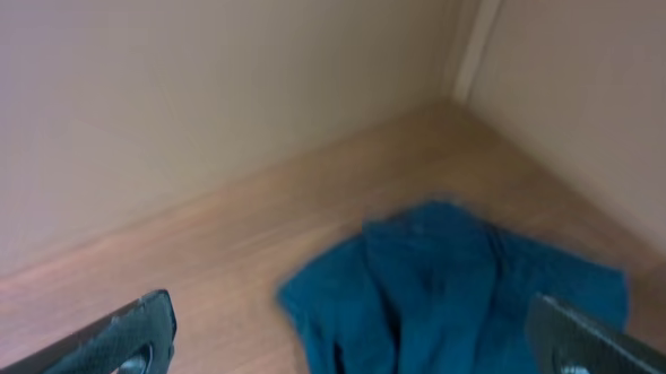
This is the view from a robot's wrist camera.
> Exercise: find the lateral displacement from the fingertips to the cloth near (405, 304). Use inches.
Right 1.9 in
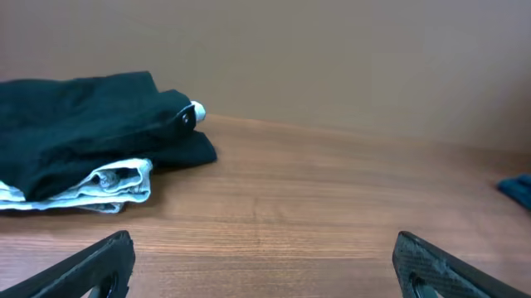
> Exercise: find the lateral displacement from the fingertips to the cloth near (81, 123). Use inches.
Left 8.7 in
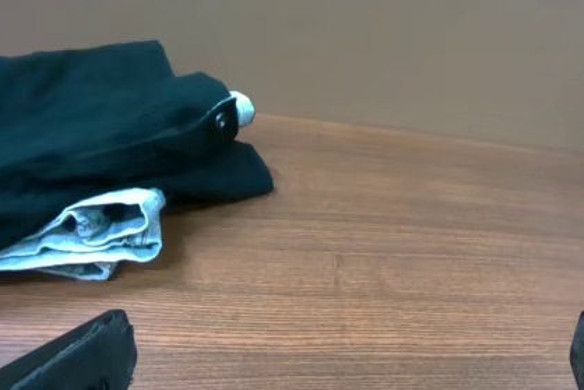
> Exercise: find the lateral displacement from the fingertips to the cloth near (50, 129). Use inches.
Left 8.6 in
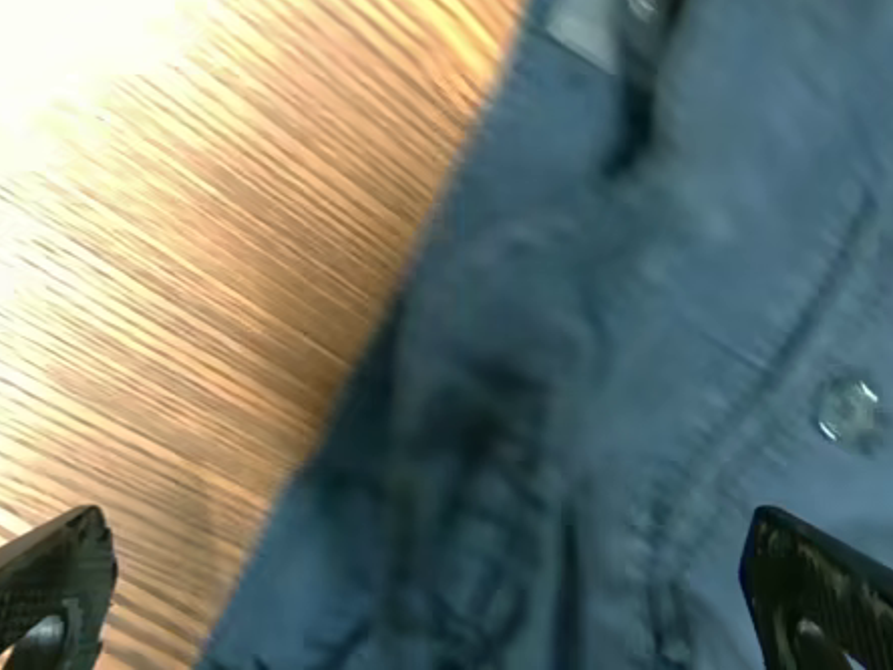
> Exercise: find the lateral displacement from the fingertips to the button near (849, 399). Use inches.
Right 4.6 in
